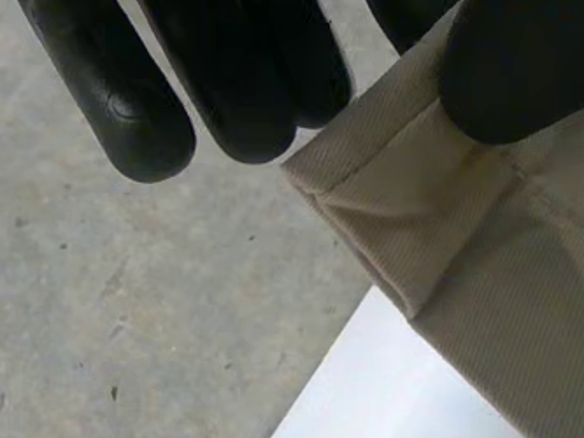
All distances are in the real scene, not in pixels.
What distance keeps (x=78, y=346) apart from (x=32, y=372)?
0.098ft

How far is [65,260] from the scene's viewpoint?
1.464 feet

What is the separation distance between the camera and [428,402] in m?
0.309

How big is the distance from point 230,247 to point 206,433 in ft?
0.394

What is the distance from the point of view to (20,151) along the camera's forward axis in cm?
44.5

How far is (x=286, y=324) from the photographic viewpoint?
47.3 cm

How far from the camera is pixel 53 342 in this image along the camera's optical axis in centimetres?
44.1

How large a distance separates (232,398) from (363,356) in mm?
102

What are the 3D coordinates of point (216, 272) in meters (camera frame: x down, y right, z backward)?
(0.035, -0.050, -0.466)

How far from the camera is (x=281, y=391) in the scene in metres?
0.469

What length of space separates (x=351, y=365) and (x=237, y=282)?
97 mm

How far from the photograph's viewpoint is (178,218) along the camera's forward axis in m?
0.463

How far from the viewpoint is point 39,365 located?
0.439 meters

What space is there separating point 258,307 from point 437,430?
20.2 cm

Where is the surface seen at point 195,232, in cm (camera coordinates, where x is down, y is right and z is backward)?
(0.8, -6.4, -46.5)

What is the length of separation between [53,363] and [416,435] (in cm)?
24.5

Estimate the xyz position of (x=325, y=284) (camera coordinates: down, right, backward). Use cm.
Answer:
(4.5, 2.4, -48.1)

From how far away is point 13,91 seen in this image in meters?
0.447
